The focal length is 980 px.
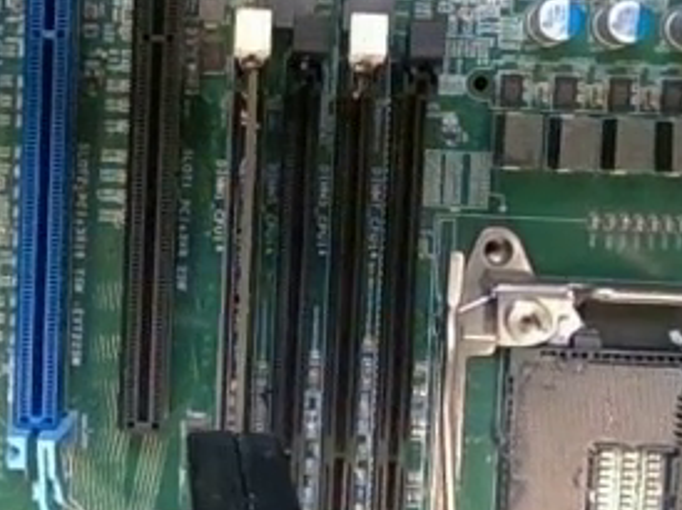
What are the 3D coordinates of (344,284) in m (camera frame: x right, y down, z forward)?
(0.000, 0.006, 0.195)

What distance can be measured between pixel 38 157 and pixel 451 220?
0.081 metres

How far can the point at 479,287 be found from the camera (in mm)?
199

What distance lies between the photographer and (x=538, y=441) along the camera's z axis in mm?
204

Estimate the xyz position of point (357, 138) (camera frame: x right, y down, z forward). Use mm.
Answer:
(3, -23, 190)

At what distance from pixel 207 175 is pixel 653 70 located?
0.088 m

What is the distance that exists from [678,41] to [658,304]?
5.0 cm

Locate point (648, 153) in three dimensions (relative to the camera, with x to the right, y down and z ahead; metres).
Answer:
(0.057, -0.020, 0.196)

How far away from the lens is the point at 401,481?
20.2cm

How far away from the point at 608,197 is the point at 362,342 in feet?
0.181

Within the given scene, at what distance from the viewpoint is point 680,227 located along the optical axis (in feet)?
0.668

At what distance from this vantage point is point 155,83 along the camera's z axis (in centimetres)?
18.3

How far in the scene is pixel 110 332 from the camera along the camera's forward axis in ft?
0.633

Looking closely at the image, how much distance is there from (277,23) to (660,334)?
95 mm

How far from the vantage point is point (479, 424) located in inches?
7.98

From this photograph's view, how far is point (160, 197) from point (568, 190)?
79 mm

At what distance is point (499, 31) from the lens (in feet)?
0.639

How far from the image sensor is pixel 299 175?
0.624ft
